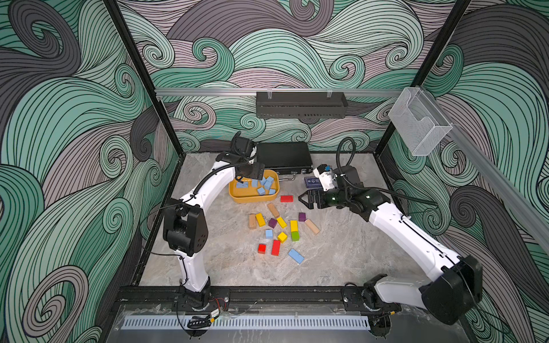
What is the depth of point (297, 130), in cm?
117.5
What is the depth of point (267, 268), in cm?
82.4
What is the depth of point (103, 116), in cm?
71.3
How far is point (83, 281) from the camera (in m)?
0.627
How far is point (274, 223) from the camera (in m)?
0.931
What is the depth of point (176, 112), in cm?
107.7
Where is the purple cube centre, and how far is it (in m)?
(272, 222), 0.931 m
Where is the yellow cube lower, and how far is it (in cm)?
(282, 237), 88.4 cm
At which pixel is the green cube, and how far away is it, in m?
(295, 236), 0.908 m
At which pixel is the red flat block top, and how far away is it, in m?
(283, 198), 1.039 m
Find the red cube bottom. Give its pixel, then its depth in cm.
(262, 248), 86.7 cm
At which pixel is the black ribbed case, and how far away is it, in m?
(271, 155), 1.181 m
